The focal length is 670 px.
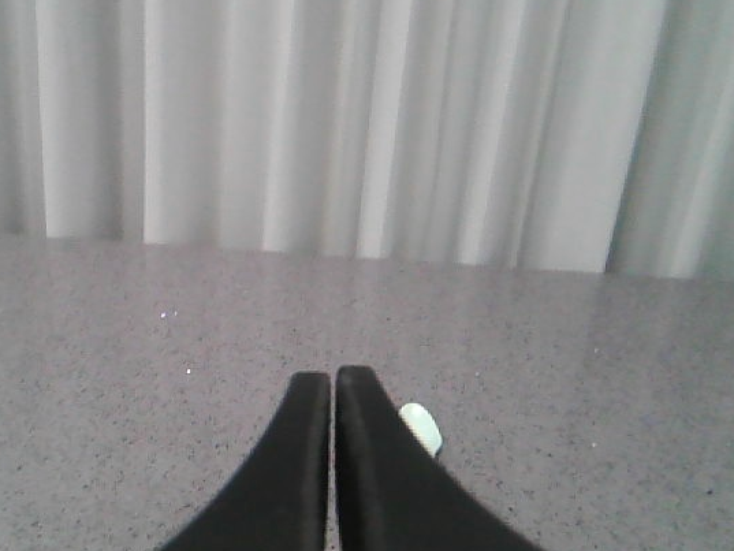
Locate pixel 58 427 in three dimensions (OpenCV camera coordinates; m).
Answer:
(-0.216, 0.106, 0.472)

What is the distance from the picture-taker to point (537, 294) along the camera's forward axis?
77.3cm

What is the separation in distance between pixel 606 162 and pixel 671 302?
0.576 ft

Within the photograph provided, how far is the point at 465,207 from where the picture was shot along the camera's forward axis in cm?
82.9

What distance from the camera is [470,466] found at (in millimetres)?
486

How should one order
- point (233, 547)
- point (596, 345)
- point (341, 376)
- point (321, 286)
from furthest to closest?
1. point (321, 286)
2. point (596, 345)
3. point (341, 376)
4. point (233, 547)

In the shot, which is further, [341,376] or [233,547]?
[341,376]

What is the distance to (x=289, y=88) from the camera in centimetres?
73.9

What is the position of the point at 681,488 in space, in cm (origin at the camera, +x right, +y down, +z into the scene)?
(21.6, 14.6, 49.2)

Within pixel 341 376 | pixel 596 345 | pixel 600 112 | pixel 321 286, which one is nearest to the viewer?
pixel 341 376

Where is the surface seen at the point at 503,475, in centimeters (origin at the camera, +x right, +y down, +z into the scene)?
(9.3, 13.7, 48.2)

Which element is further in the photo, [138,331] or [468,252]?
[468,252]

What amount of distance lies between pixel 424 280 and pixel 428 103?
208 millimetres

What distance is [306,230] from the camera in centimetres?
83.7

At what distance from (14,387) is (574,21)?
0.679 m

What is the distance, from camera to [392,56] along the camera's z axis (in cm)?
73.8

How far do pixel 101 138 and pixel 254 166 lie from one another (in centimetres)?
18.4

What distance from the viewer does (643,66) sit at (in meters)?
0.759

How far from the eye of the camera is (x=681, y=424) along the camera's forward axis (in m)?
0.564

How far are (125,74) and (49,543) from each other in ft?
1.811

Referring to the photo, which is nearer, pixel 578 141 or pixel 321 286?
pixel 321 286

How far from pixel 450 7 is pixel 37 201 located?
541 millimetres

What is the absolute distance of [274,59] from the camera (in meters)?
0.735
